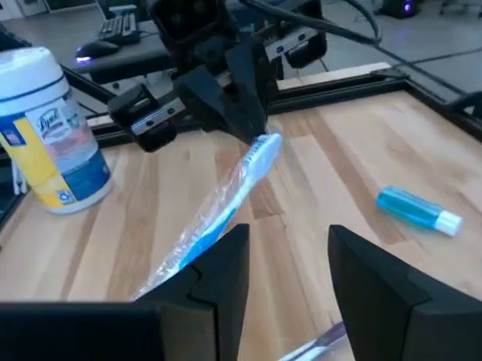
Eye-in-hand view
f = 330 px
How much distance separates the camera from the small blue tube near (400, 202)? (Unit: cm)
38.6
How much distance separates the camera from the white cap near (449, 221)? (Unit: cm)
35.2
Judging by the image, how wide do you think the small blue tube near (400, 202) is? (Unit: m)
0.029
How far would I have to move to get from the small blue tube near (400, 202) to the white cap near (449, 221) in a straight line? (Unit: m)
0.055
